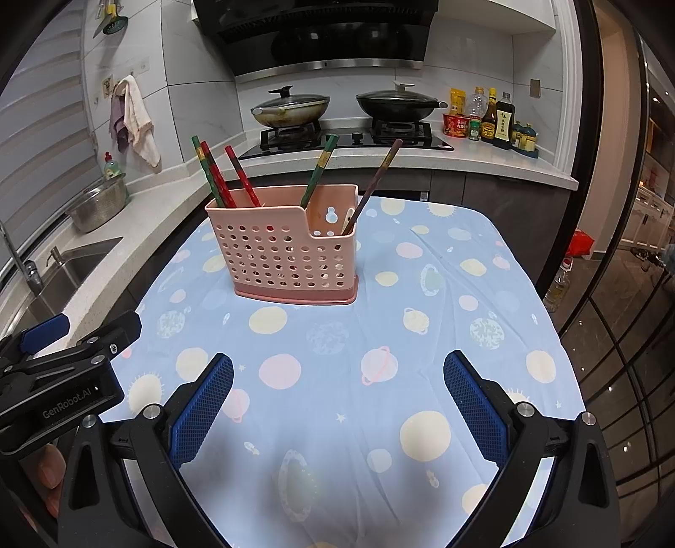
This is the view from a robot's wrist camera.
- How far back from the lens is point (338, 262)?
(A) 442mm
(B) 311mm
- (B) 311mm
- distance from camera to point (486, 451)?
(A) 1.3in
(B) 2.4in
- (B) 2.4in
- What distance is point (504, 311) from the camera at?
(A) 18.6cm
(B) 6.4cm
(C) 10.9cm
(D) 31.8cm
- (D) 31.8cm
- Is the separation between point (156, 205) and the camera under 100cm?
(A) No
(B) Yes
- (B) Yes
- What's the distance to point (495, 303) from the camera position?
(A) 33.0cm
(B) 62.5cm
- (A) 33.0cm
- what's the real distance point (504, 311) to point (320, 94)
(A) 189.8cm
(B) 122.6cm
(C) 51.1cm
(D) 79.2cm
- (B) 122.6cm
